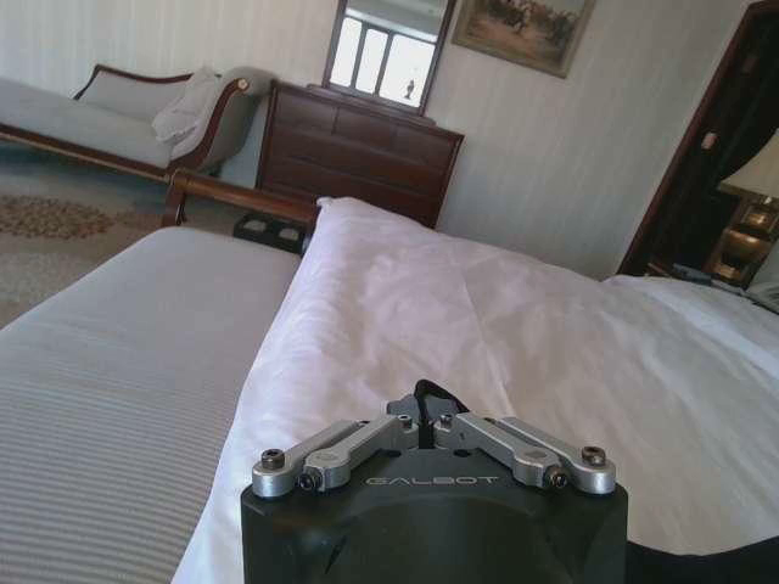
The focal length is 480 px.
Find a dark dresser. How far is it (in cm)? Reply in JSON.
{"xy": [331, 145], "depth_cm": 284.1}
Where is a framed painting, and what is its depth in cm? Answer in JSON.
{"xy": [533, 33], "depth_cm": 303.8}
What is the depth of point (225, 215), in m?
2.98
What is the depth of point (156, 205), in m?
2.82
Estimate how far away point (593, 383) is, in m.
0.82
